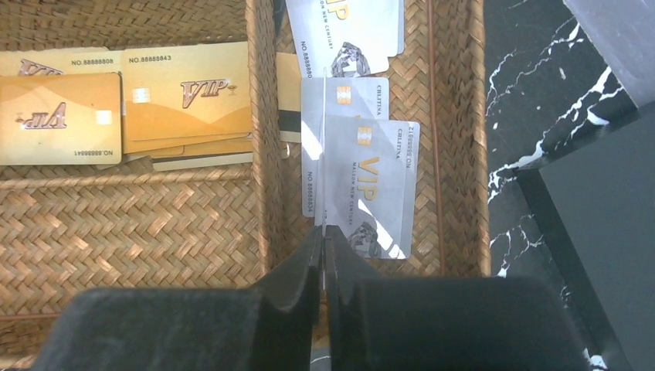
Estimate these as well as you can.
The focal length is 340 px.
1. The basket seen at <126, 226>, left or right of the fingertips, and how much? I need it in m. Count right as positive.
-0.120
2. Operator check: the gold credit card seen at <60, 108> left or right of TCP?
left
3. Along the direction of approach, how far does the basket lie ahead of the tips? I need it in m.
0.037
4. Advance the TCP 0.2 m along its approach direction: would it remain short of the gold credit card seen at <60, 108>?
no
